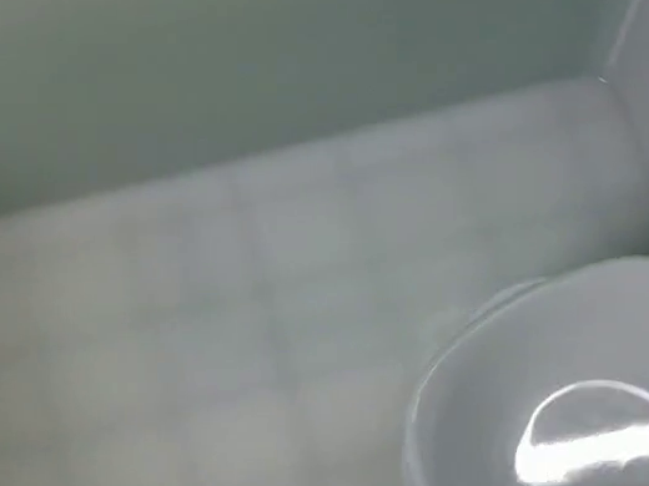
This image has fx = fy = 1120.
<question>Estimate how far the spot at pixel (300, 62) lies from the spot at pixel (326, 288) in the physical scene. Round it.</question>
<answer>9 cm</answer>
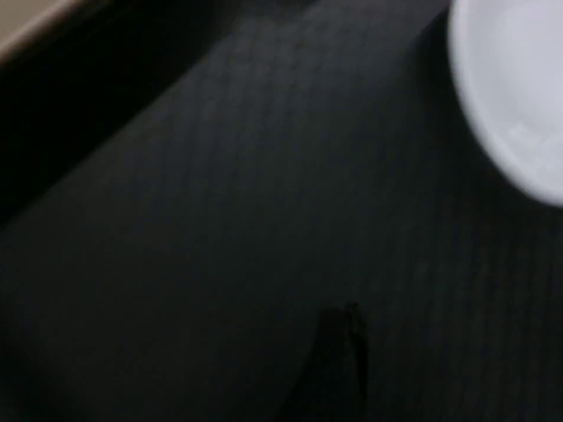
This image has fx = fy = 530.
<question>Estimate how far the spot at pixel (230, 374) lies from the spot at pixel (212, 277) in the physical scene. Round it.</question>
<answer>4 cm</answer>
